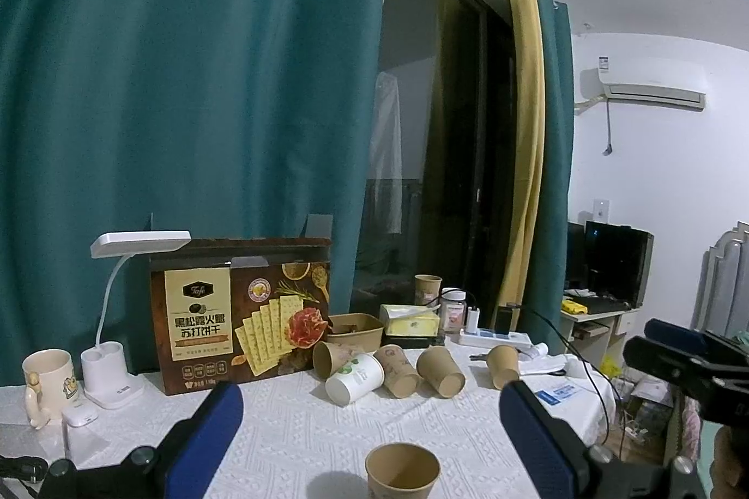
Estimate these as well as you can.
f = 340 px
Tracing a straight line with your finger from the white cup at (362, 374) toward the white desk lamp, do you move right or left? left
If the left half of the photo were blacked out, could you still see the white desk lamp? no
